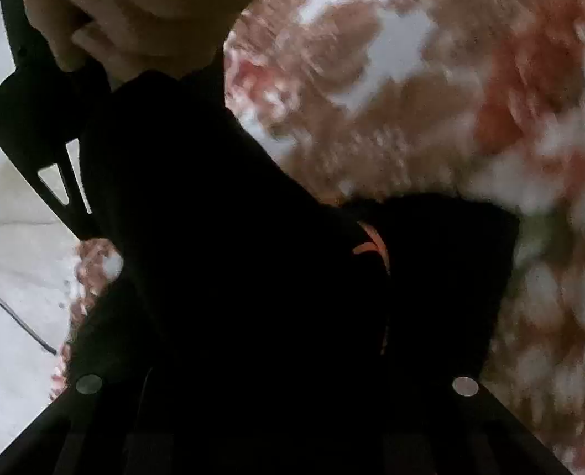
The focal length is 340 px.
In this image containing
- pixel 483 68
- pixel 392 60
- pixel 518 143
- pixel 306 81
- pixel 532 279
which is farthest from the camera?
pixel 306 81

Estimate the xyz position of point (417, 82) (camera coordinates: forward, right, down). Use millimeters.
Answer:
(228, 97, -116)

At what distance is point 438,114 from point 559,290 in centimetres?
14.0

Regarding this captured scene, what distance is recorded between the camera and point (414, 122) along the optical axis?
0.723 feet

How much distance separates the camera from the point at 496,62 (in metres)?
0.172

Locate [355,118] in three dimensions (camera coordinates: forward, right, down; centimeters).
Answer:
(27.4, 5.4, -10.1)

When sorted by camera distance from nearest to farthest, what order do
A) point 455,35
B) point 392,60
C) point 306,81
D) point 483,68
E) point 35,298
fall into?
point 483,68 < point 455,35 < point 392,60 < point 306,81 < point 35,298

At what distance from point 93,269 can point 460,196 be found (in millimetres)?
713

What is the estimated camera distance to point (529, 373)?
0.382 feet

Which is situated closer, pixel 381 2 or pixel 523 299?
pixel 523 299

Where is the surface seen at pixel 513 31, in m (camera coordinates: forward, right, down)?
(0.163, 0.154, -0.136)

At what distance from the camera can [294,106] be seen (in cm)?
35.3

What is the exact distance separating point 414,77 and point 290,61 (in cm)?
21.3

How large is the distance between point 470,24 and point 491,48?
1.52 inches

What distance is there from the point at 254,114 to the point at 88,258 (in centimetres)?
53.0

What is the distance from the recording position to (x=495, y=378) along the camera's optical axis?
0.420 ft

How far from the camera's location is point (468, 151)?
17.9 cm

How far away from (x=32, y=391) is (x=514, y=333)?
1038 mm

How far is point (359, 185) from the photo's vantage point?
244 millimetres

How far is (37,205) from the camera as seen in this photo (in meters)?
0.617

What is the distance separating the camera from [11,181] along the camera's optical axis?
0.568 m

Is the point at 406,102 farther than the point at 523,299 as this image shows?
Yes
